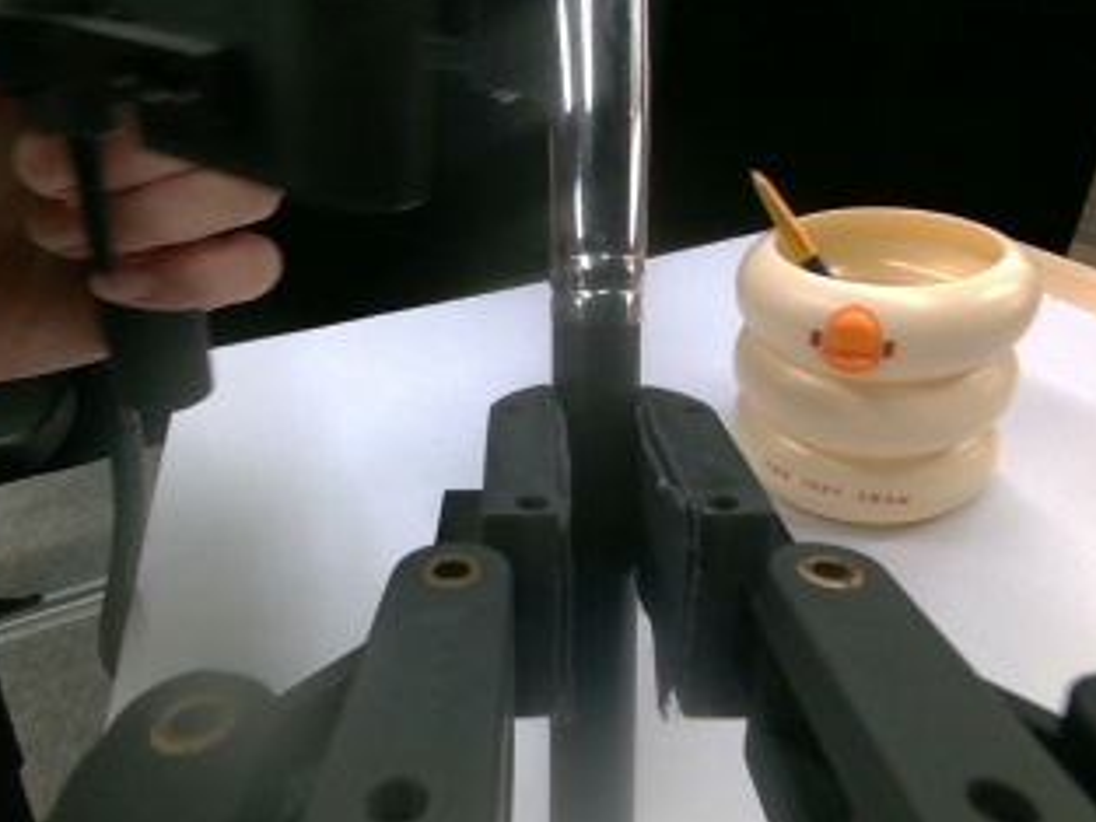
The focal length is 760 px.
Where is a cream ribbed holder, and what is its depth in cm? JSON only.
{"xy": [877, 362], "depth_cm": 24.4}
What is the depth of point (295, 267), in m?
0.75
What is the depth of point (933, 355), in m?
0.24
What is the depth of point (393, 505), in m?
0.34
